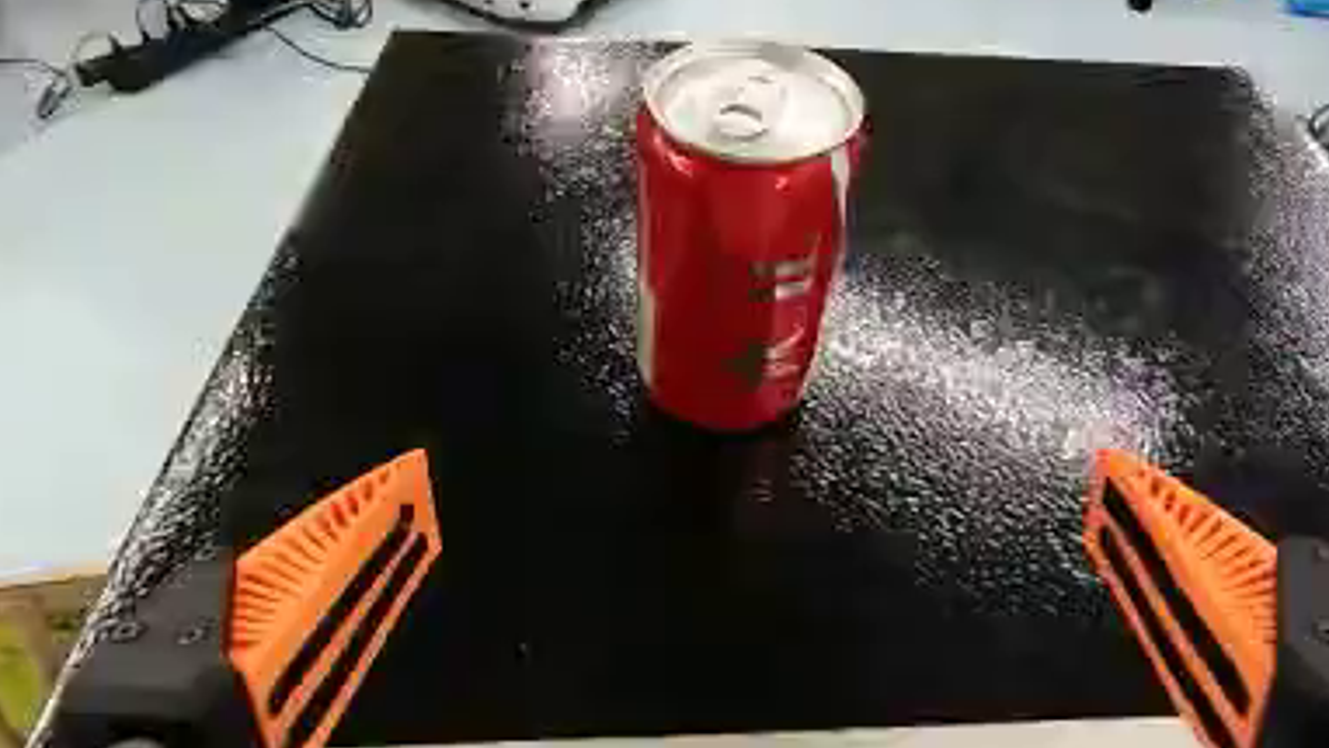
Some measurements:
Work out how long the red can is. Measure in centimeters.
Approximately 11.5 cm

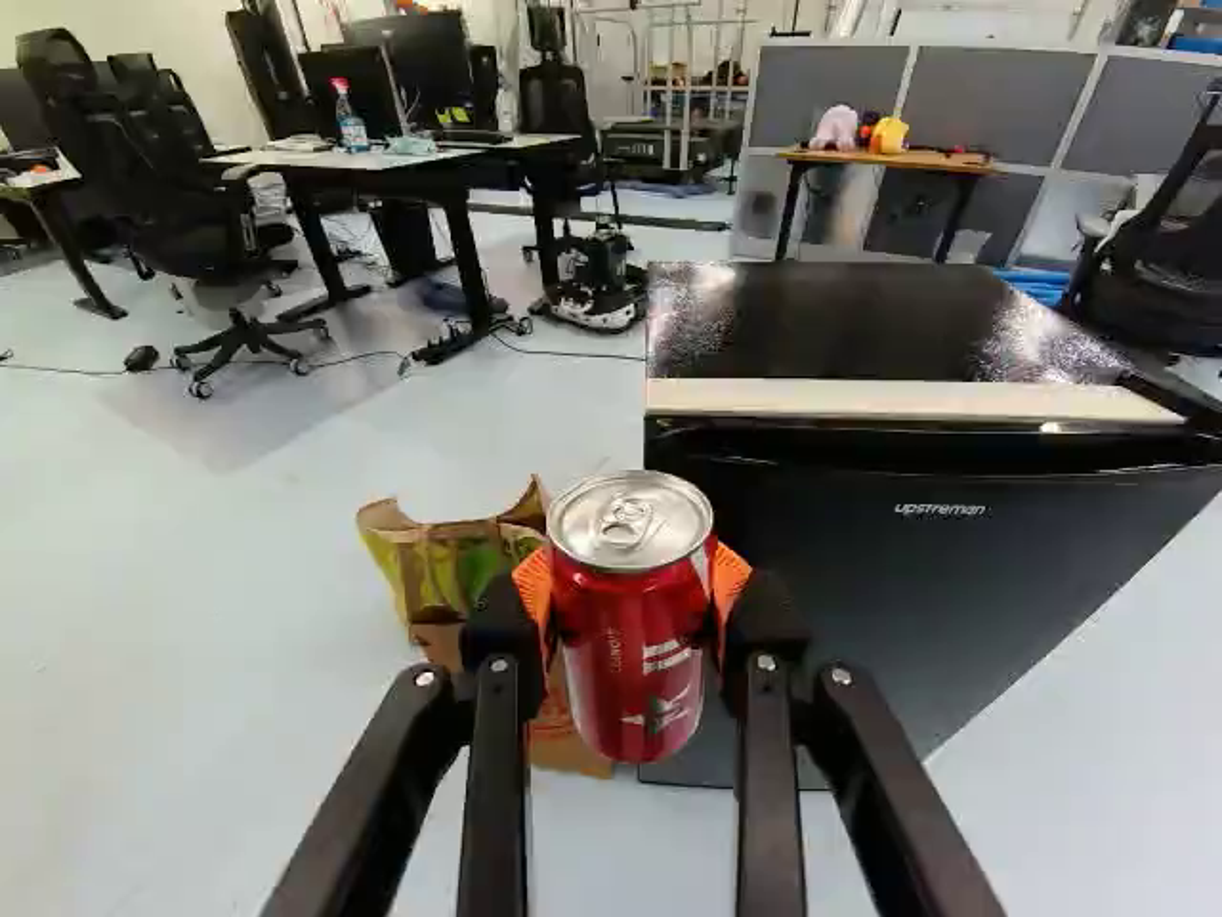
Work out how long the upright red can is. Measure in centimeters.
Approximately 11.0 cm

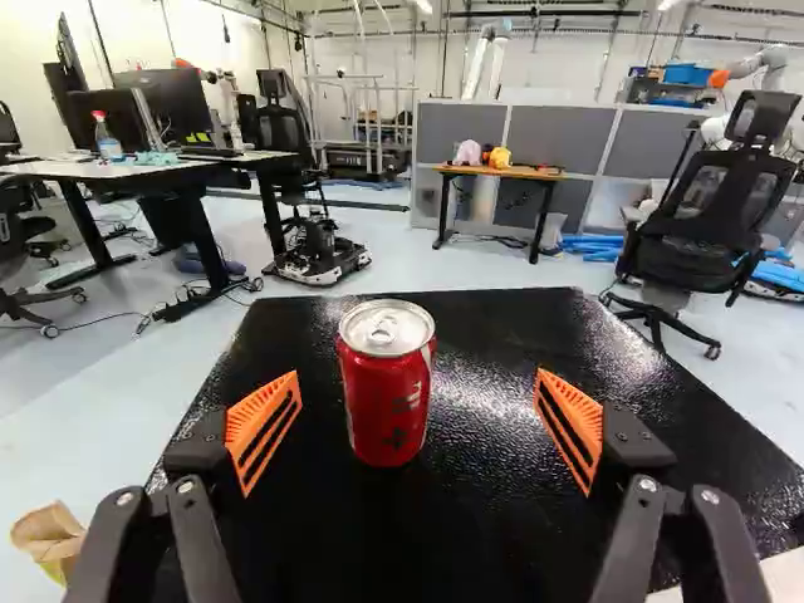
Work out how long the red drink can is. Measure in centimeters.
Approximately 11.6 cm

